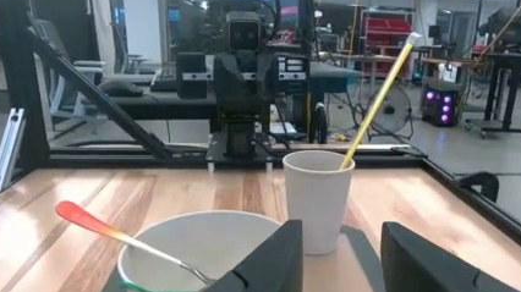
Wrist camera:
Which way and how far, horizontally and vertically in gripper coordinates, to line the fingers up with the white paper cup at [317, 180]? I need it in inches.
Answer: It's 0.1 in to the right and 4.1 in down in the gripper's frame.
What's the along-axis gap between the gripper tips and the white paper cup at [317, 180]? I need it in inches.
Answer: 11.9 in more.
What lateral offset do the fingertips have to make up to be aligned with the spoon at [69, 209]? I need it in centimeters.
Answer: My estimate is 21.0 cm to the left.
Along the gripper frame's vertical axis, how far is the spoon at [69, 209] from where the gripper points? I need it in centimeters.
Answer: The TCP, moving up or down in the end effector's frame to center on the spoon at [69, 209], needs to go 9.1 cm down.
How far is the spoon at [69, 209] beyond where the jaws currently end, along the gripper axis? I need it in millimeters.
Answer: 202 mm along the approach axis.
